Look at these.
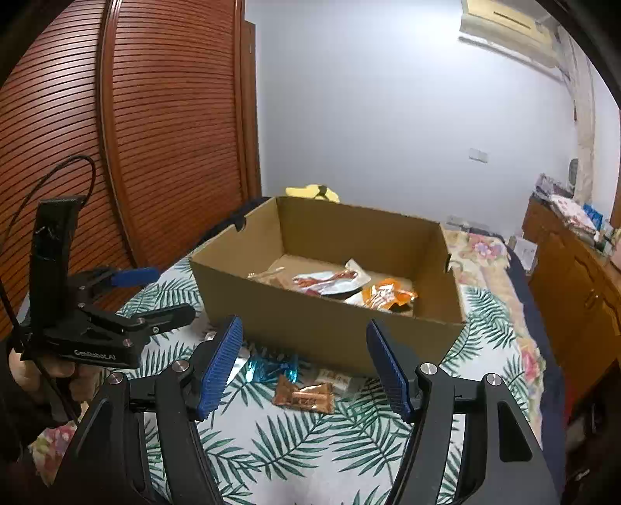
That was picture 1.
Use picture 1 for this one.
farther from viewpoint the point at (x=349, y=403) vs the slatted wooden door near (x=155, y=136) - the slatted wooden door near (x=155, y=136)
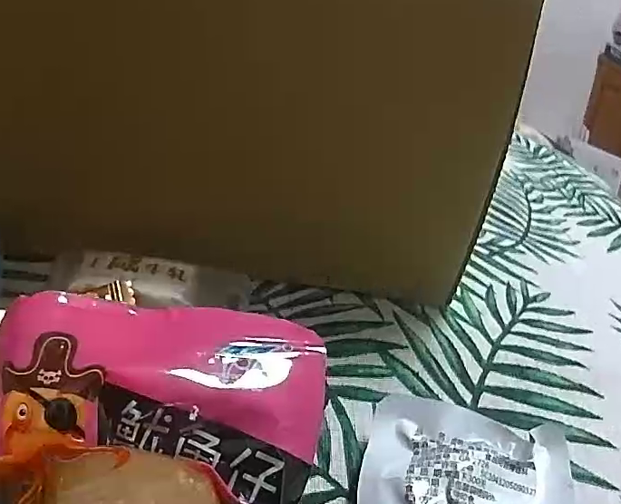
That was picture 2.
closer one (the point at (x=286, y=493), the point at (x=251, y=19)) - the point at (x=286, y=493)
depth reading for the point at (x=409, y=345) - 18.5cm
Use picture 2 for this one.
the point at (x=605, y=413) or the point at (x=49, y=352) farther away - the point at (x=605, y=413)
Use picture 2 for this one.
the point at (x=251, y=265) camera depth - 19.5cm
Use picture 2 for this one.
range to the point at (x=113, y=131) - 16.2cm
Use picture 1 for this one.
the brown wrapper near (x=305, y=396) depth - 23.1cm
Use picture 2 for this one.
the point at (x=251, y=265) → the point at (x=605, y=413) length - 14.3cm
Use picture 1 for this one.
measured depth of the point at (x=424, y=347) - 20.3cm
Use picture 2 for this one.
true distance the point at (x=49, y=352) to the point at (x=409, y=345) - 11.8cm
